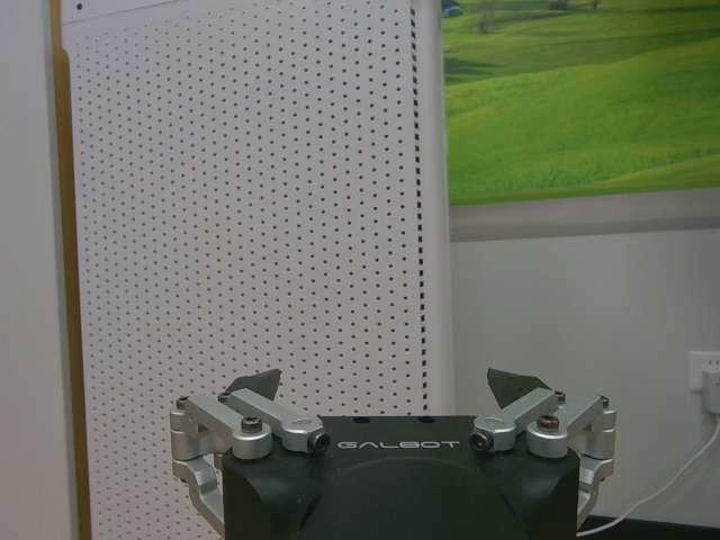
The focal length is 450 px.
Identify the one closer to the camera: the spot at (105, 468) or the spot at (413, 273).
Answer:
spot at (413, 273)
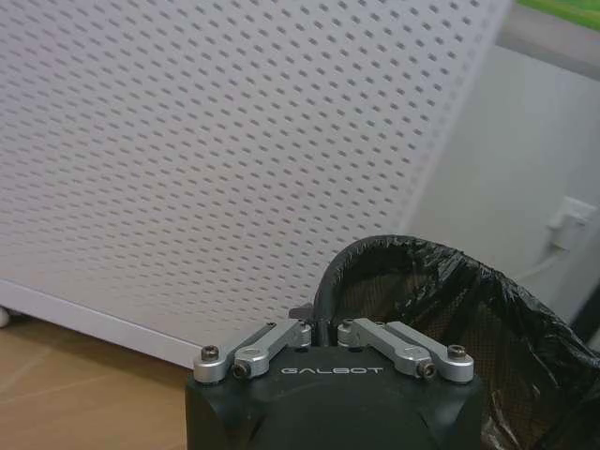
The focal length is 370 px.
Identify the one closer to the camera: the spot at (155, 286) or the spot at (126, 49).
Answer:
spot at (126, 49)
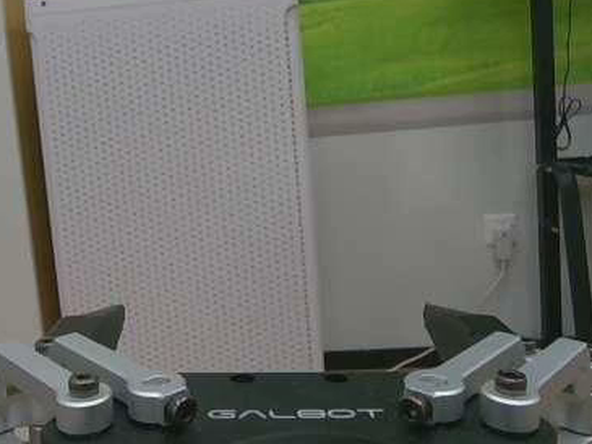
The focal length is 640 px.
Identify the one closer to the camera: the spot at (229, 54) or the spot at (407, 195).
Answer:
spot at (229, 54)
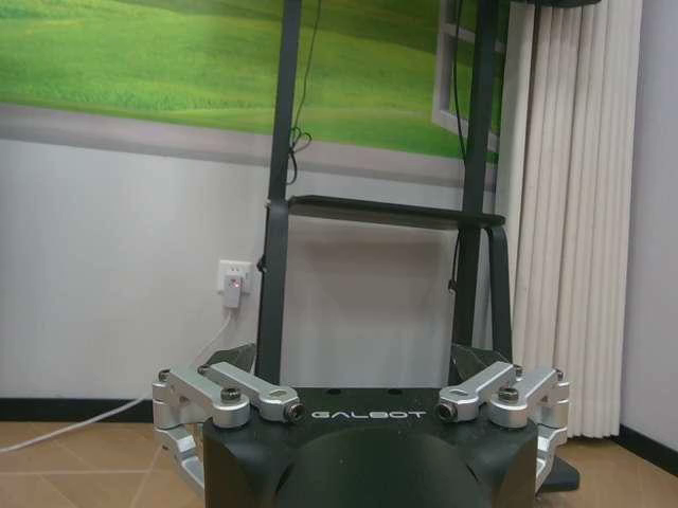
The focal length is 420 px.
Identify the one closer to the camera: the spot at (603, 316) or the spot at (495, 340).
Answer:
spot at (495, 340)
